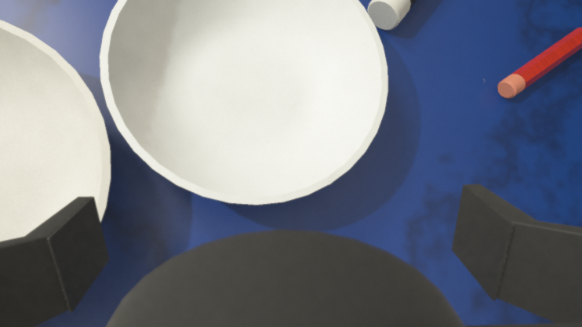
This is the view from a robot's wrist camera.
end-effector offset to the bowl at column 12, row 132	left by 11.5 cm, up by 1.2 cm and forward by 6.1 cm
the pencil at column 547, row 59 side-to-side offset from the jaws	right by 15.0 cm
lateral move to align with the bowl at column 245, row 92	left by 1.5 cm
